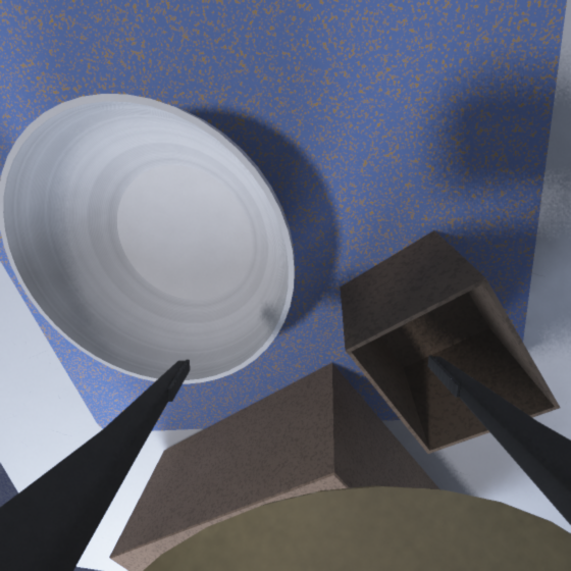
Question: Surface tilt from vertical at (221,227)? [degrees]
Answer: 90 degrees

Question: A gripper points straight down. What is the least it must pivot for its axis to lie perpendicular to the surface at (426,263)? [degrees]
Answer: 90 degrees

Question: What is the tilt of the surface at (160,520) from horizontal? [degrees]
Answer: 90 degrees

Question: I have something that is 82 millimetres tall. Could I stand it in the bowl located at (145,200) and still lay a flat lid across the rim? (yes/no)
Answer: No

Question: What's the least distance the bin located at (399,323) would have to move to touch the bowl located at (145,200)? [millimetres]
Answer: 31 millimetres

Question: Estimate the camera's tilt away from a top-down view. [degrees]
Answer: 26 degrees

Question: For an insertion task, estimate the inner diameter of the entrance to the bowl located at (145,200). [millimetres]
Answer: 147 millimetres

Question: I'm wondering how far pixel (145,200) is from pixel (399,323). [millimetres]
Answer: 165 millimetres

